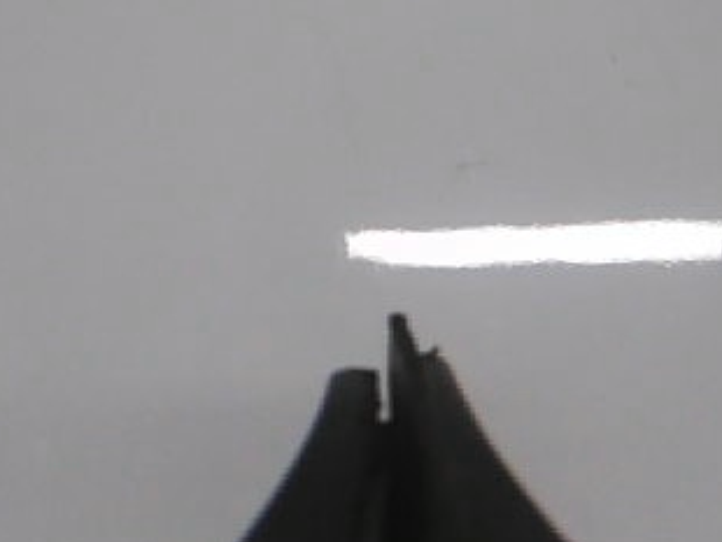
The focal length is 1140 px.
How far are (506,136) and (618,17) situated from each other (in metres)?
0.050

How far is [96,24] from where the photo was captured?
35.1 centimetres

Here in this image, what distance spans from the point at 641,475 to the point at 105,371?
157mm

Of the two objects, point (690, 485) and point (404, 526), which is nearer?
point (404, 526)

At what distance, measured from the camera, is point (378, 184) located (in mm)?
341

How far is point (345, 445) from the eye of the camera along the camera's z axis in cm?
9.6

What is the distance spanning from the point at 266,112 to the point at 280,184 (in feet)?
0.074

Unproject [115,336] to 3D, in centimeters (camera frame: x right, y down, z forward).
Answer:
(-7.3, 1.9, 34.5)

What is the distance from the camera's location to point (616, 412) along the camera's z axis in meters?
0.331

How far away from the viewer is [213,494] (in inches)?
13.39

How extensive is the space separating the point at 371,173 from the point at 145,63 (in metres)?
0.078

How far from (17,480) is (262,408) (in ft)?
0.243

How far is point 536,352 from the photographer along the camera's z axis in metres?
0.334

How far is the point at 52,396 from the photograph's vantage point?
1.134 feet

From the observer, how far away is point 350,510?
8.7cm

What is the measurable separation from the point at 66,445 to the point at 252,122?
10.9cm

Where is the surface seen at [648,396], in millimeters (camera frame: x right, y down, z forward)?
(81, 35, 331)

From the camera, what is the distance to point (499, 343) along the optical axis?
33.6 cm

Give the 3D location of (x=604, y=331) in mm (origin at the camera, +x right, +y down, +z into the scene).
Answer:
(70, 17, 333)

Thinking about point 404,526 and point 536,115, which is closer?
point 404,526
